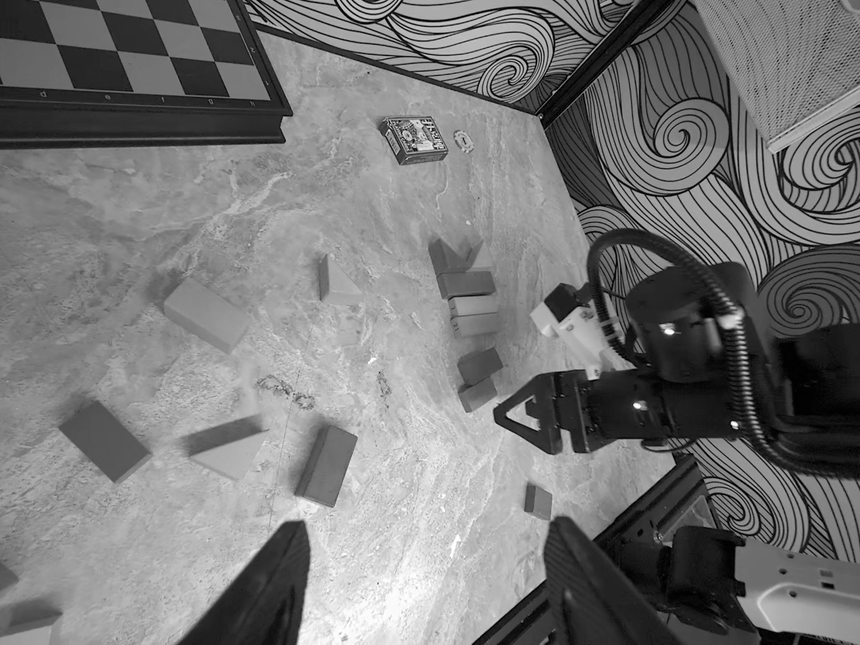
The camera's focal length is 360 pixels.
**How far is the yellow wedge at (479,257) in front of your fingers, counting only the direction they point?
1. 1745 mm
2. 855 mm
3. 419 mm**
3.

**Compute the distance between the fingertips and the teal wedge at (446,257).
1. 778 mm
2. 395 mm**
2.

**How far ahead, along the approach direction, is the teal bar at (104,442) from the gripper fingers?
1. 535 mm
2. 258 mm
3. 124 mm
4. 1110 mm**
3.

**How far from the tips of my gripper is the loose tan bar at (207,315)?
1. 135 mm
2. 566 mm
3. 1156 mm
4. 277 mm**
4.

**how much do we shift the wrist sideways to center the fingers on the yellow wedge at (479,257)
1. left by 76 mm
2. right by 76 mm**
2.

